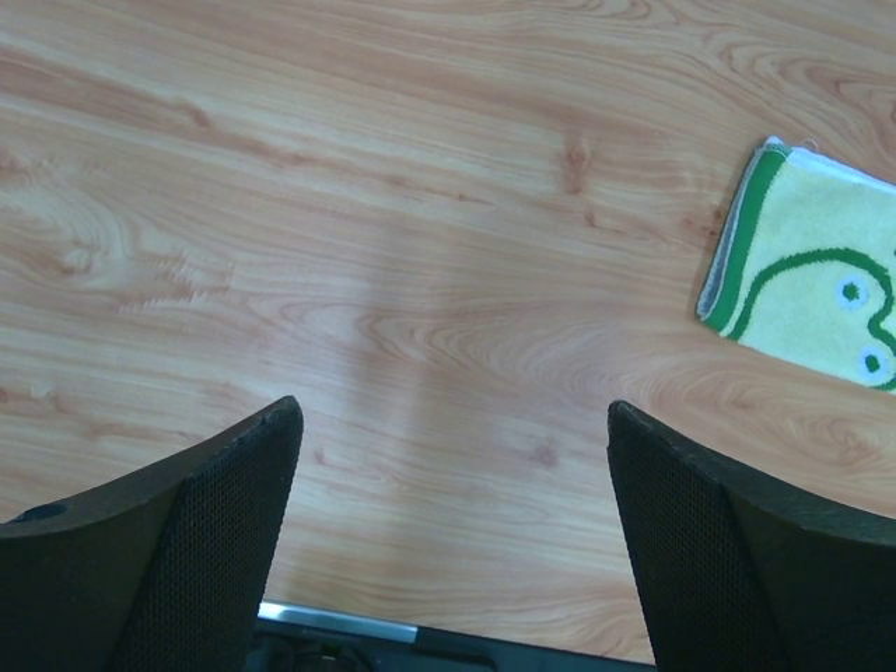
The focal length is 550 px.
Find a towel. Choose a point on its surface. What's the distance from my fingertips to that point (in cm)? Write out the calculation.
Where the fingertips would meet: pixel (453, 415), depth ≈ 14.9 cm
Towel: pixel (798, 287), depth ≈ 32.5 cm
Forward = object depth − fingertip depth = 32.5 − 14.9 = 17.6 cm
Right of the fingertips ≈ 20.6 cm
Down from the fingertips ≈ -5.2 cm
Straight-line distance = √(forward² + right² + down²) = √(17.6² + 20.6² + (-5.2)²) = 27.6 cm
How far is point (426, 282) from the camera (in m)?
0.31
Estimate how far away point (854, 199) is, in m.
0.32
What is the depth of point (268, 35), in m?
0.29
